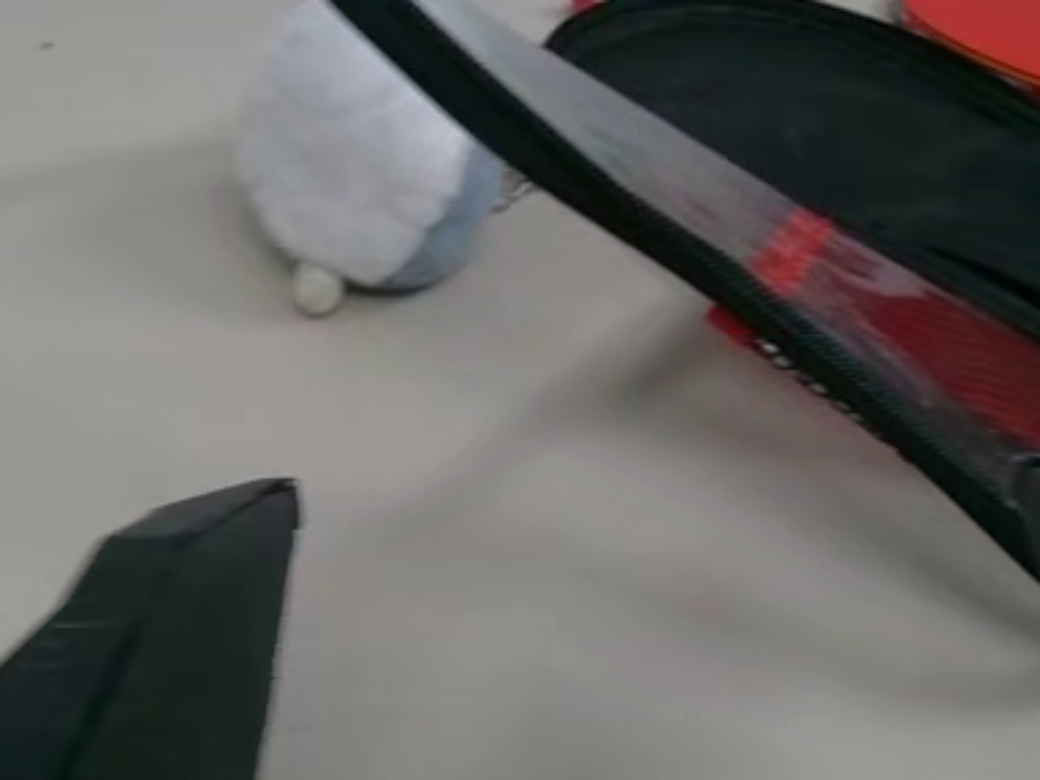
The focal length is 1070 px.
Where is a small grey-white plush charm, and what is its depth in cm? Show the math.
Position in the image: (367, 164)
Edges: (248, 99), (445, 278)
Apparent span = √((445 − 248)² + (278 − 99)²) = 266 px
Actual span ≈ 5.5 cm
Depth = focal length × actual span / apparent span = 1070 × 5.5 / 266 = 22.1 cm
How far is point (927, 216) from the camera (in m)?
0.303
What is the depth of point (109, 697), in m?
0.064
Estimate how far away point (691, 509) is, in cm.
21.1
